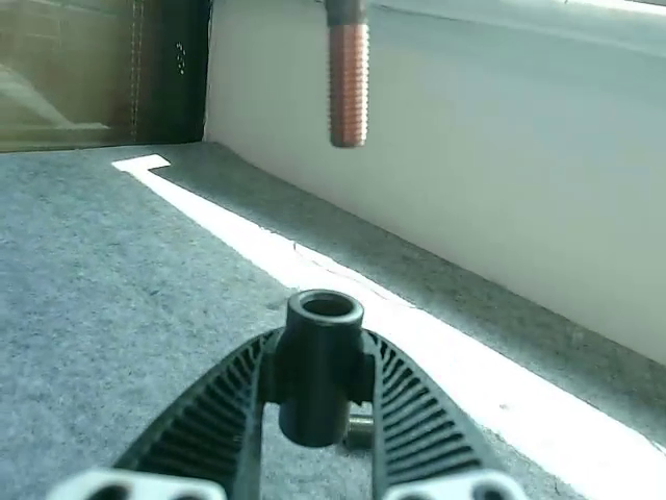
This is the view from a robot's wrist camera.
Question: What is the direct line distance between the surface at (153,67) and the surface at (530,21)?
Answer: 539 millimeters

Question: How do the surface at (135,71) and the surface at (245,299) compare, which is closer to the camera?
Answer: The surface at (245,299)

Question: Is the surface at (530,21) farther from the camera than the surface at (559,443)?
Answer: Yes

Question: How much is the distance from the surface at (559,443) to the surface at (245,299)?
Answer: 249 millimeters

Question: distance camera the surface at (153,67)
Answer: 702 millimeters

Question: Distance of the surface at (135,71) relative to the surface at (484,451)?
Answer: 764 millimeters

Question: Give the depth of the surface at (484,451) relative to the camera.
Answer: 82 millimeters

